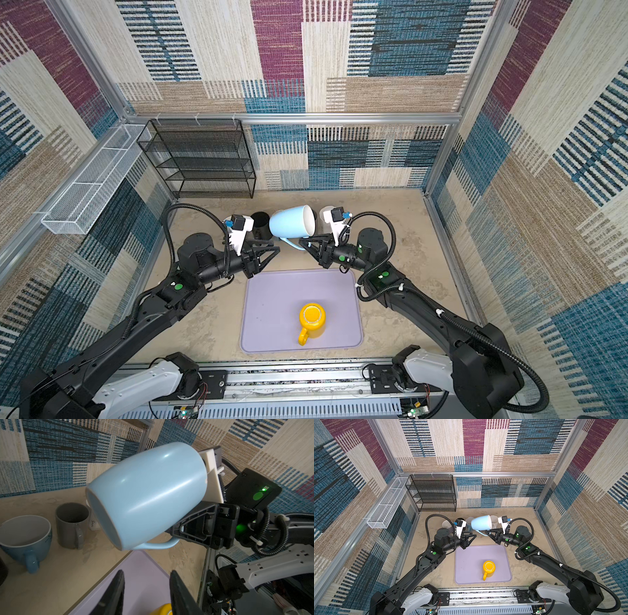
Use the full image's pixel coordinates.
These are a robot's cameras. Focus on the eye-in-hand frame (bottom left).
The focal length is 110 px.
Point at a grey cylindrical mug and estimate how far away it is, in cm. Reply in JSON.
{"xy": [72, 523], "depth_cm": 28.5}
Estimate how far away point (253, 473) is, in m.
0.185
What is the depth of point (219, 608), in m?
0.419
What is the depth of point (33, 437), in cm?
36.2
